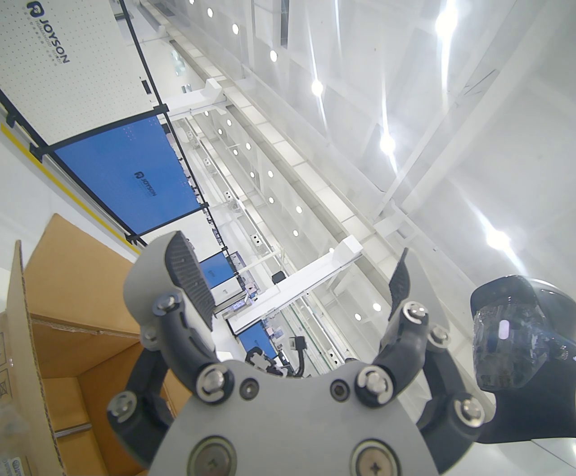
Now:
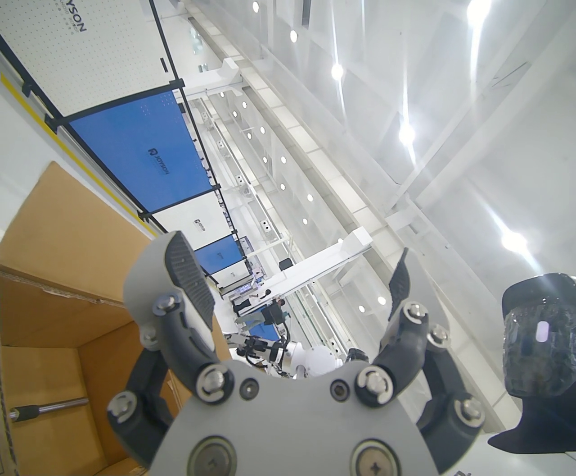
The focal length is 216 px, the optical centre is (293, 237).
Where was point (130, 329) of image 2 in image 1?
[126, 355]
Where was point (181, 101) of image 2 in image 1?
[164, 122]
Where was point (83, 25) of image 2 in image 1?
[66, 57]
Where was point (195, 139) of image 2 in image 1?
[181, 158]
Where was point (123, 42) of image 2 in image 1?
[107, 72]
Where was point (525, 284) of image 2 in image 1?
[488, 286]
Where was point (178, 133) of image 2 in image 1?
[164, 156]
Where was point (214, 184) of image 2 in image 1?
[202, 202]
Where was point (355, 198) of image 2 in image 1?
[343, 207]
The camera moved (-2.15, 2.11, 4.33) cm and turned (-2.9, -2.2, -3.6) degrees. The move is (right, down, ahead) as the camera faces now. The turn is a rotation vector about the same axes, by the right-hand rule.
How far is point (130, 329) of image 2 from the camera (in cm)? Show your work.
Match in image 1: (126, 355)
Lens distortion: too large to triangulate
Depth ≈ 42.7 cm
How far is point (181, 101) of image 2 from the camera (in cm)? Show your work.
Match in image 1: (164, 122)
Lens distortion: too large to triangulate
Depth ≈ 194.9 cm
